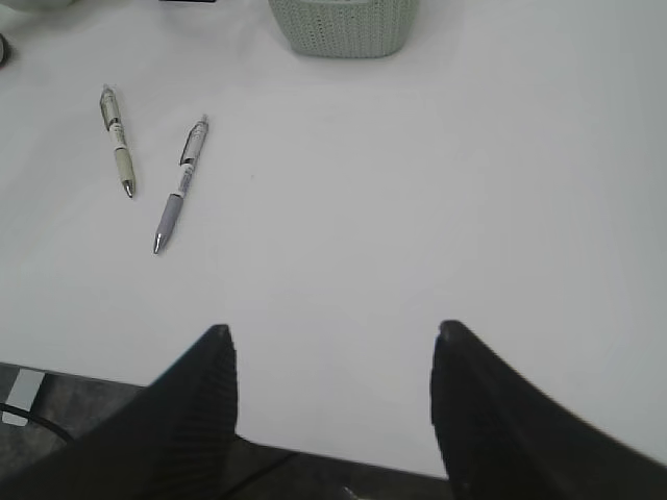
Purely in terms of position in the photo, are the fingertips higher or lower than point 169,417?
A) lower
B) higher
B)
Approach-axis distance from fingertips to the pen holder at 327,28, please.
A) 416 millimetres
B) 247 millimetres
A)
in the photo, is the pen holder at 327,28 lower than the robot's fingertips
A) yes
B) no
B)
